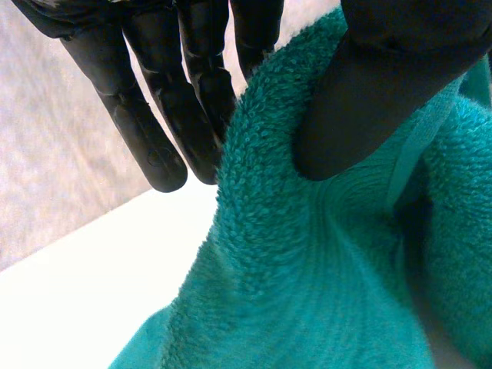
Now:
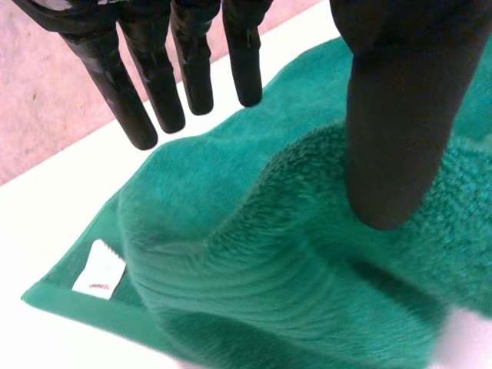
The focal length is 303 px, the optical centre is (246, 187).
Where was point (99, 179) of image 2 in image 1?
[16, 321]
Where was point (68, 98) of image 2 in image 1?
[7, 225]
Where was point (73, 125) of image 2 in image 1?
[9, 251]
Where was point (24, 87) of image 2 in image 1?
out of view
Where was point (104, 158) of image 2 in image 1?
[30, 292]
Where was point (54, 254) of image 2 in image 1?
out of view
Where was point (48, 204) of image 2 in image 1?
out of view
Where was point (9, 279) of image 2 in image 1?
out of view
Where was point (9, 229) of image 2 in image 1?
out of view
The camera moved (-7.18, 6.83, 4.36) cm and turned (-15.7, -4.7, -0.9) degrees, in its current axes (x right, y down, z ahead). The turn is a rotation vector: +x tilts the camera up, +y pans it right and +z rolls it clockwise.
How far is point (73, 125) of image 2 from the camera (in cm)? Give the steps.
Match in image 1: (9, 251)
Lens distortion: small
Without the rotation = (9, 251) rotated by (15.7, 4.7, 0.9) degrees = (50, 163)
Shift in y = 163 - 125 = 38 px
Pixels from centre = 163 - 187 = -24 px
Depth = (focal length * move down - pixels from centre * move ahead) / shift = (303 * 6.83 - (-24) * 4.36) / 38 = (2069.49 - (-104.64)) / 38 = 2174.13 / 38 = 57.2 cm
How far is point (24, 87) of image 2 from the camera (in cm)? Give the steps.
Match in image 1: out of view, so can't triangulate
Depth ≈ 50.7 cm
